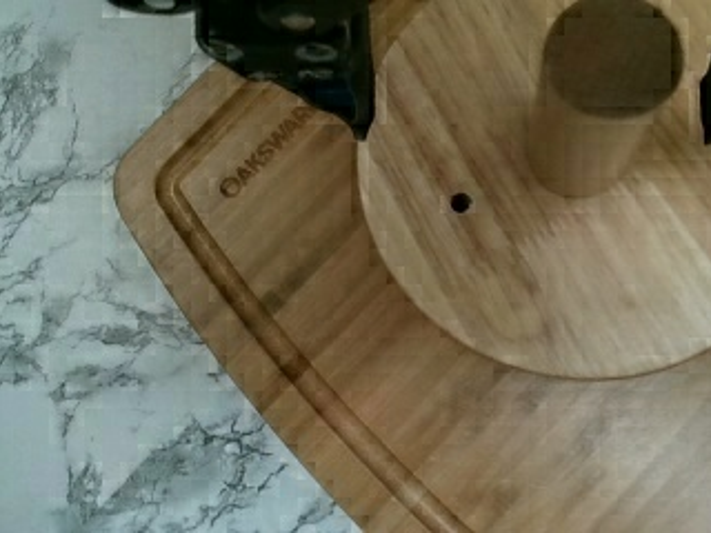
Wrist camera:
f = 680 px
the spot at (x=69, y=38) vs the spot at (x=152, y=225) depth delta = 0.04 m
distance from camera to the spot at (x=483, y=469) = 0.23 m
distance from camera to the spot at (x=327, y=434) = 0.24 m
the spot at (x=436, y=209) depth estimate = 0.22 m
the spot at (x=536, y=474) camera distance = 0.22 m
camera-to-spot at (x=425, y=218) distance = 0.22 m
